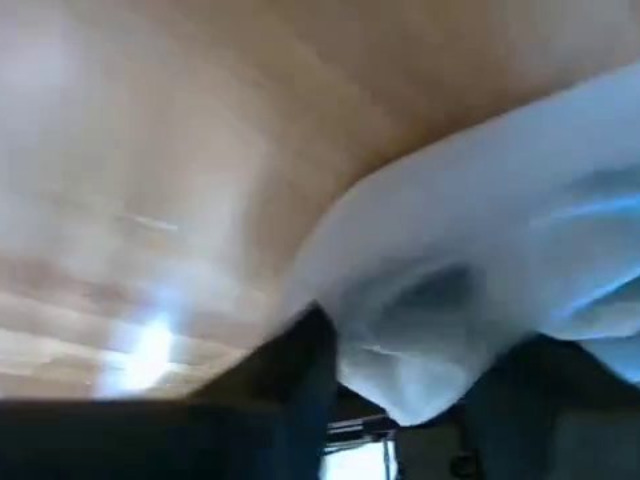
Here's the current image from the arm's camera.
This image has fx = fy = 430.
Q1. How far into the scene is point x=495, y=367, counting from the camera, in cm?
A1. 7.7 cm

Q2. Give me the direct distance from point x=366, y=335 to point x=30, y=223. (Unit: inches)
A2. 2.6 in

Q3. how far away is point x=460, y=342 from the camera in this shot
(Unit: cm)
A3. 8.7 cm

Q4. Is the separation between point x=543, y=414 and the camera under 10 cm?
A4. Yes

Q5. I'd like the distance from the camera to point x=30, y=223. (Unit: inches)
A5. 3.2 in

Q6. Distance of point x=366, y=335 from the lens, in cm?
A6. 9.4 cm

